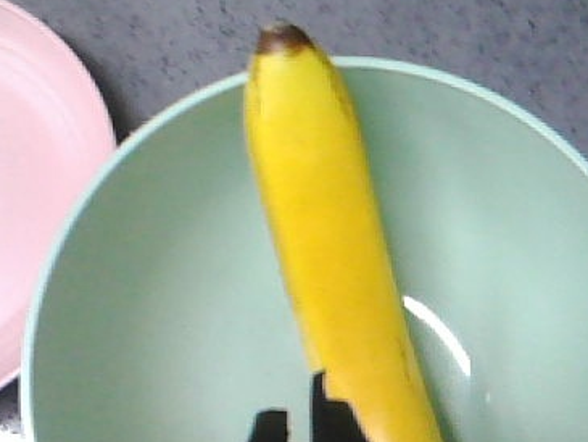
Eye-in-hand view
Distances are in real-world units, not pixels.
- What's the length of the vector from the point at x=120, y=0 to the point at x=498, y=237?
- The distance is about 0.214m.
- What's the length of the vector from the point at x=20, y=108 to the point at x=553, y=83?
- The distance is about 0.245m.
- What's the length of the vector from the point at x=324, y=152 to the point at x=65, y=44?
- The distance is about 0.158m.
- Say the depth of the point at x=244, y=37.
- It's 0.382m away.
- Tell me how far into the scene the point at x=65, y=44 sits, measured from the camera.
- Roughly 0.349m.
